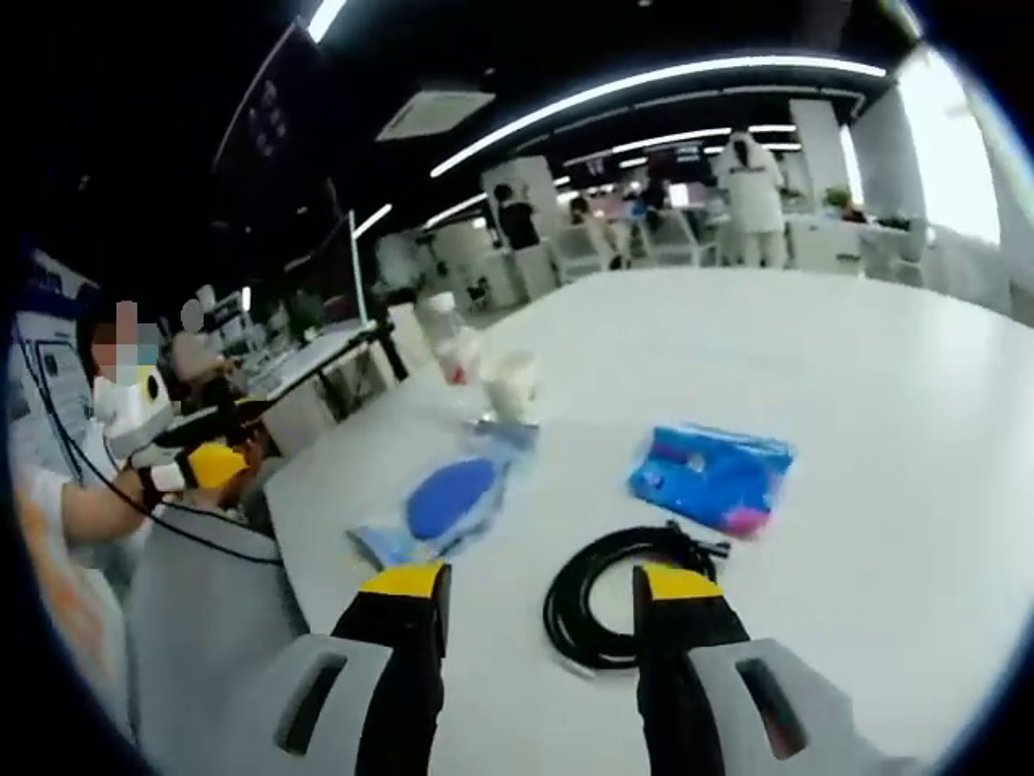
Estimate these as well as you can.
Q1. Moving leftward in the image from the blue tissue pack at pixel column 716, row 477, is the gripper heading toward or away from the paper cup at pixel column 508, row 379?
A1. Toward

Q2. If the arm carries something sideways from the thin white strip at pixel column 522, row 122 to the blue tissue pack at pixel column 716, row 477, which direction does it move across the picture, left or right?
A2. Right

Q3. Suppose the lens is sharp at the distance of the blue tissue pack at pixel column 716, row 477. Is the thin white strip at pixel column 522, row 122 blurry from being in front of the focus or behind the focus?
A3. Behind the focus

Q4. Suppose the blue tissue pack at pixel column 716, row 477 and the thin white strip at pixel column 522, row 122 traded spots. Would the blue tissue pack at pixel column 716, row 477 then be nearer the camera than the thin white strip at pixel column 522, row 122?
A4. No

